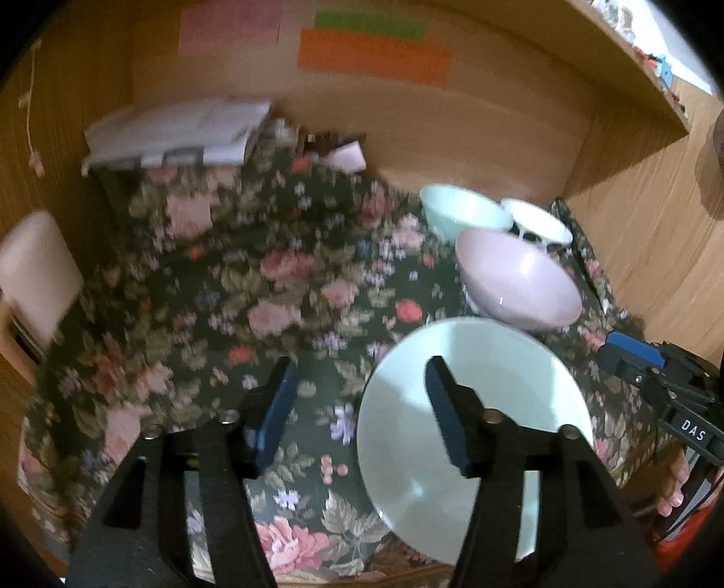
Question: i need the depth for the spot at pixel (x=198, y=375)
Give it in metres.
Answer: 0.184 m

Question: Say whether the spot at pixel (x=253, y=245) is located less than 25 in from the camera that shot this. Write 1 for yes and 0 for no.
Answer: 1

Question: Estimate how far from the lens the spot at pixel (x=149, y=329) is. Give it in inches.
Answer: 7.9 in

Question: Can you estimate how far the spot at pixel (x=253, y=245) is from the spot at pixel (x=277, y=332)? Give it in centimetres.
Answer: 12.6 cm

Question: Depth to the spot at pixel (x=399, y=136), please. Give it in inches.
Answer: 14.3 in

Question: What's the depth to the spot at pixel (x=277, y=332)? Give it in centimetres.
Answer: 23.0 cm

